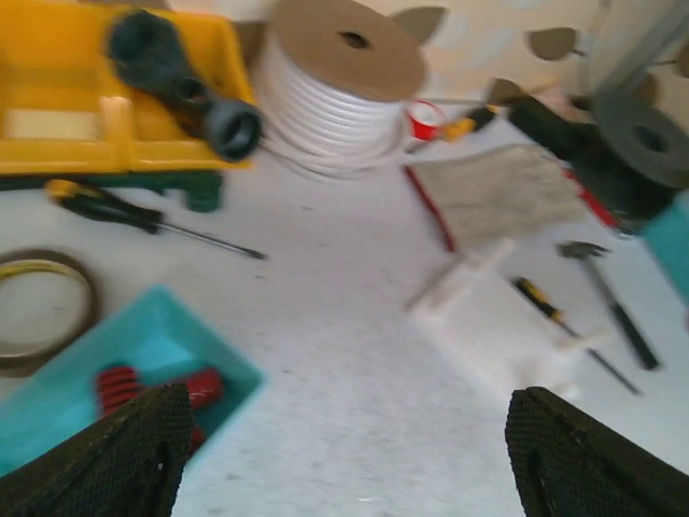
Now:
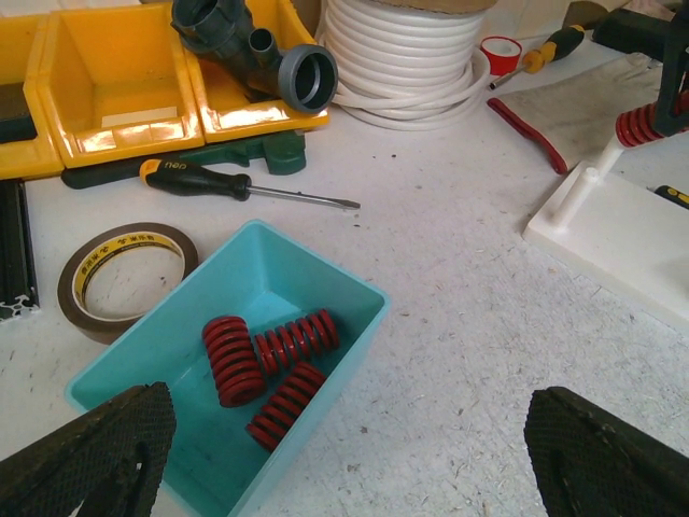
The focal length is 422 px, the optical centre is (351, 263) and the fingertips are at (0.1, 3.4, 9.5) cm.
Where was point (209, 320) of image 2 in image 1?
[104, 366]
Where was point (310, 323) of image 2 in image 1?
[199, 379]
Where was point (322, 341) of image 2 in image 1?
[208, 397]
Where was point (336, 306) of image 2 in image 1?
[225, 366]
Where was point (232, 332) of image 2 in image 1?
[126, 382]
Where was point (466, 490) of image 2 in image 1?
out of view
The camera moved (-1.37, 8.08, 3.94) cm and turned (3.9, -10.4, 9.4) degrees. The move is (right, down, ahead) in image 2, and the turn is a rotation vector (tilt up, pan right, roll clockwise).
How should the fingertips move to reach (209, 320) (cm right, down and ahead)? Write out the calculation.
Match in image 1: (104, 366)
Lens distortion: small
Without the rotation = (104, 366) rotated by (-3.9, 10.4, -9.4) degrees = (214, 418)
Disparity in y = 418 - 320 = 98 px
Pixels from centre = 418 - 263 = 155 px
Depth = (focal length * move down - pixels from centre * move ahead) / disparity = (422 * 8.08 - 155 * 3.94) / 98 = (3409.76 - 610.7) / 98 = 2799.06 / 98 = 28.6 cm
Right of the camera = (x - centre x) * depth / focal length = (209 - 351) * 28.6 / 422 = -9.6 cm
Down from the camera = (y - centre y) * depth / focal length = (320 - 263) * 28.6 / 422 = 3.9 cm
From the fingertips = (right, down, depth) - fingertips = (-9.6, 3.9, 28.6) - (0.1, 3.4, 9.5) = (-9.7, 0.5, 19.1) cm
If I closed now, would that point be between the fingertips? no
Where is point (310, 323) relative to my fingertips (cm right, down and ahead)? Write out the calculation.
Match in image 1: (199, 379)
Lens distortion: small
Without the rotation = (199, 379) rotated by (-3.9, 10.4, -9.4) degrees = (301, 422)
Disparity in y = 422 - 323 = 99 px
Pixels from centre = 422 - 263 = 159 px
Depth = (focal length * move down - pixels from centre * move ahead) / disparity = (422 * 8.08 - 159 * 3.94) / 99 = (3409.76 - 626.46) / 99 = 2783.3 / 99 = 28.1 cm
Right of the camera = (x - centre x) * depth / focal length = (310 - 351) * 28.1 / 422 = -2.7 cm
Down from the camera = (y - centre y) * depth / focal length = (323 - 263) * 28.1 / 422 = 4.0 cm
From the fingertips = (right, down, depth) - fingertips = (-2.7, 4.0, 28.1) - (0.1, 3.4, 9.5) = (-2.8, 0.6, 18.6) cm
If I closed now, would that point be between the fingertips? no
